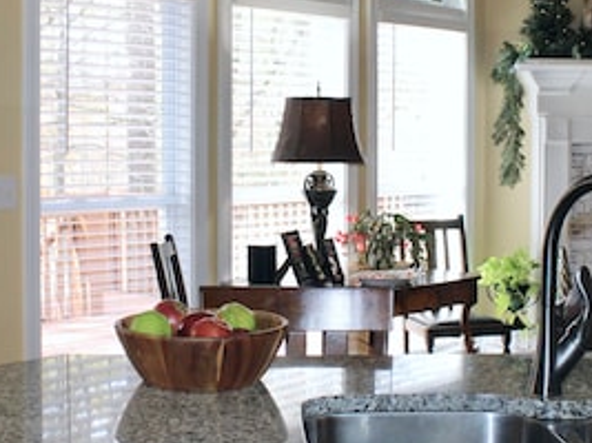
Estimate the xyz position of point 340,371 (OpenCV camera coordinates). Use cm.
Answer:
(8, 28, 212)

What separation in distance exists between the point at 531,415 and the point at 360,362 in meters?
0.42

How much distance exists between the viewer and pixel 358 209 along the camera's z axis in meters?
5.71

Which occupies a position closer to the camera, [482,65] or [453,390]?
[453,390]

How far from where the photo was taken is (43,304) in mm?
4286

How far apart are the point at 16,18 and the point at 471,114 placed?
3.19m

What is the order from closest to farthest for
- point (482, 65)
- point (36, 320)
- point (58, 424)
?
point (58, 424), point (36, 320), point (482, 65)

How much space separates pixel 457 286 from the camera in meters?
4.74

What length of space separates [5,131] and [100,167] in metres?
0.50

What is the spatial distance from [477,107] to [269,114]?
70.7 inches

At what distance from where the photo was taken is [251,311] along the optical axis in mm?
2156

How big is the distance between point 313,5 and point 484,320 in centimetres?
179

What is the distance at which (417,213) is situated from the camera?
627 cm

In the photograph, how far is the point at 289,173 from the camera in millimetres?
5366

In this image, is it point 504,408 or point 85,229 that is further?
point 85,229

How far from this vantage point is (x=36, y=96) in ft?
13.6

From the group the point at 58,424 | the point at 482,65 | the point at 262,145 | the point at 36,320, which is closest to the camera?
the point at 58,424

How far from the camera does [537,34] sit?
609 cm

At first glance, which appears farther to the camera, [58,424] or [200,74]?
[200,74]

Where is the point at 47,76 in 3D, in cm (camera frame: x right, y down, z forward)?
(-96, -56, 424)

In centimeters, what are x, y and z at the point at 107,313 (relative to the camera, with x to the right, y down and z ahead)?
(-77, 37, 451)

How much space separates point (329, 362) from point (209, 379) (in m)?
0.38

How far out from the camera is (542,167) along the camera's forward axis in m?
6.30
